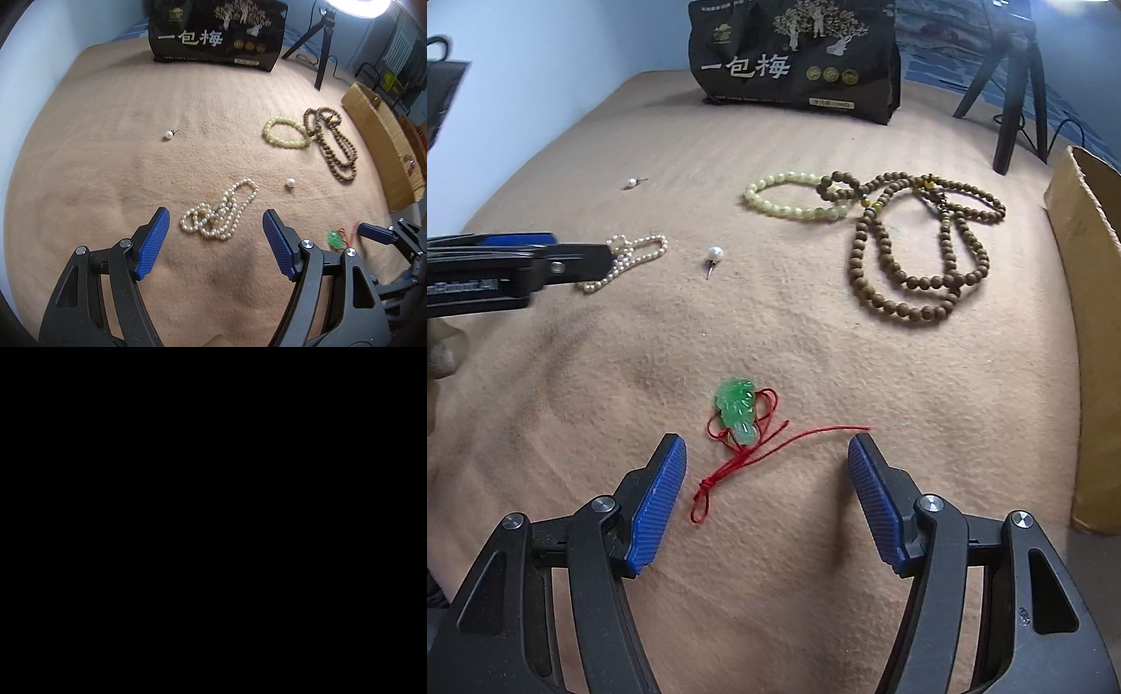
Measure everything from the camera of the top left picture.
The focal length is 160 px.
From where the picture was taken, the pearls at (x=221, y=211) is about 12.6 centimetres away.
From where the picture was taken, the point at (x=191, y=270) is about 11.1 centimetres away.
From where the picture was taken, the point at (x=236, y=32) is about 20.4 centimetres away.
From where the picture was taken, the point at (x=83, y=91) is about 19.6 centimetres away.
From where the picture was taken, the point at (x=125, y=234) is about 11.6 centimetres away.
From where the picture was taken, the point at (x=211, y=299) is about 10.1 centimetres away.
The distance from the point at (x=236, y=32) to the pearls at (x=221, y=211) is 27.6 centimetres.
